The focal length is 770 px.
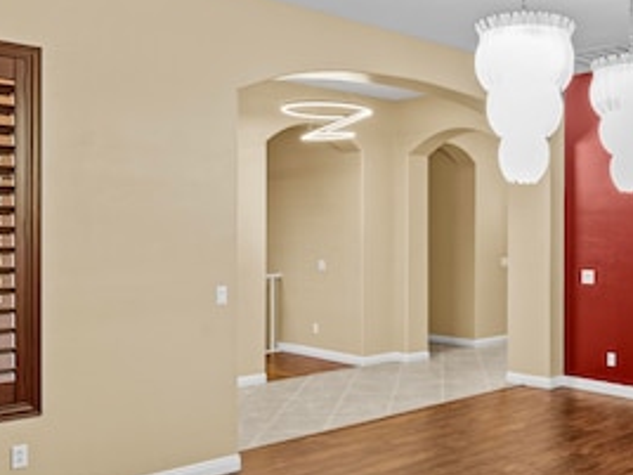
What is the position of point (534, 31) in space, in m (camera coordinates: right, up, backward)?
(0.91, 0.85, -3.14)

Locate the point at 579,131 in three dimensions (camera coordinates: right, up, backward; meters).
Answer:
(2.51, 1.02, -7.08)

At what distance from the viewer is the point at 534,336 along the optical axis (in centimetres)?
722

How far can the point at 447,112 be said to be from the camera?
823cm

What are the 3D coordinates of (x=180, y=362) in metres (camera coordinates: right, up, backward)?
(-0.78, -0.77, -4.87)

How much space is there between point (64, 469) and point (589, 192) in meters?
4.96

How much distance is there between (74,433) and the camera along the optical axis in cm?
446

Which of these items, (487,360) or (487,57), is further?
(487,360)

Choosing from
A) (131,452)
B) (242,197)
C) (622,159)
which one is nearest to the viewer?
(622,159)

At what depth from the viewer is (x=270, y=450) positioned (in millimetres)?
5465

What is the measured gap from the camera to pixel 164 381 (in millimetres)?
4794

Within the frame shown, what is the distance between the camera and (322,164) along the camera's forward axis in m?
9.50

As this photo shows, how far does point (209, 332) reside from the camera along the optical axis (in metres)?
5.00

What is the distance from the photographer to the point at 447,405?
663 cm

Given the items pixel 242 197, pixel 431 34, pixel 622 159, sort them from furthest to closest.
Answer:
pixel 242 197 → pixel 431 34 → pixel 622 159

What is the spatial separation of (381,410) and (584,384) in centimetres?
205

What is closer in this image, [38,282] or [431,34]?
[38,282]

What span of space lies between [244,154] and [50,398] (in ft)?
13.3

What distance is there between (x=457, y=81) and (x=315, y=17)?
144 cm

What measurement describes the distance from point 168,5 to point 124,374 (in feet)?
7.07

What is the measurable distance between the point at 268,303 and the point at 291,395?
2.78 m

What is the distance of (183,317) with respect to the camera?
4.89 meters

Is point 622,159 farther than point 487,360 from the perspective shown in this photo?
No
